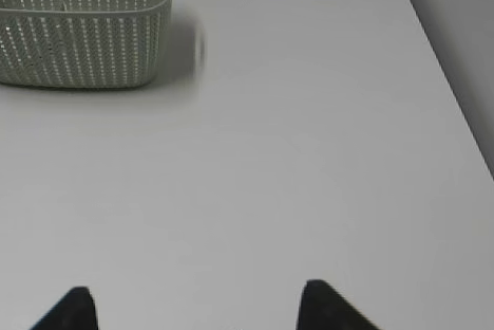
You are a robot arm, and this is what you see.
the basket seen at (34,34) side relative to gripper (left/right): left
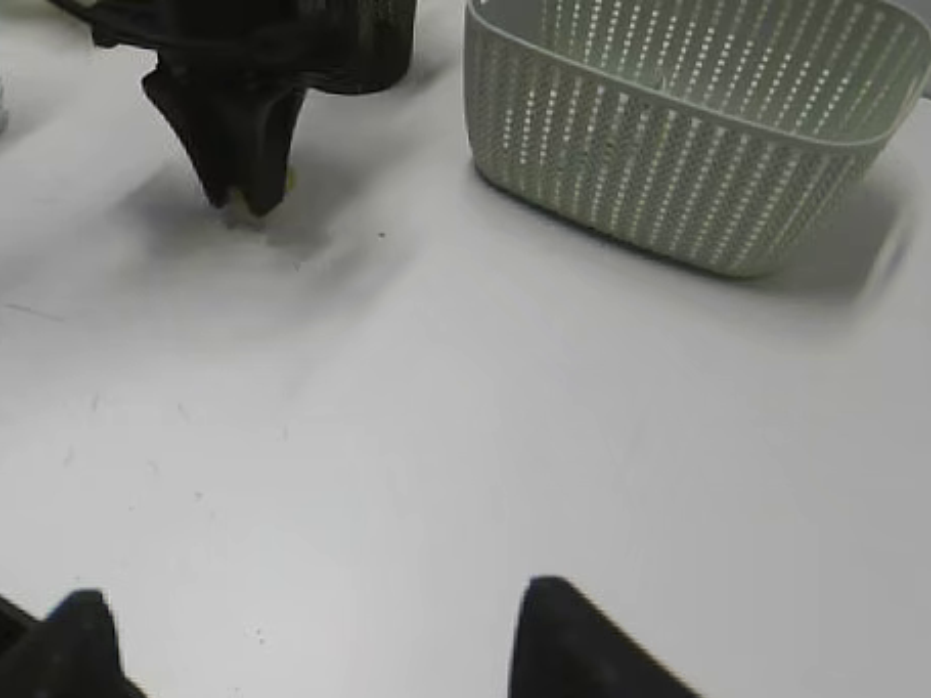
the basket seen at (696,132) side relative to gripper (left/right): right
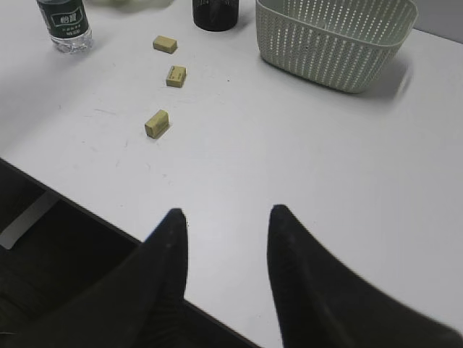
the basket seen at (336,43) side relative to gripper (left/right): right
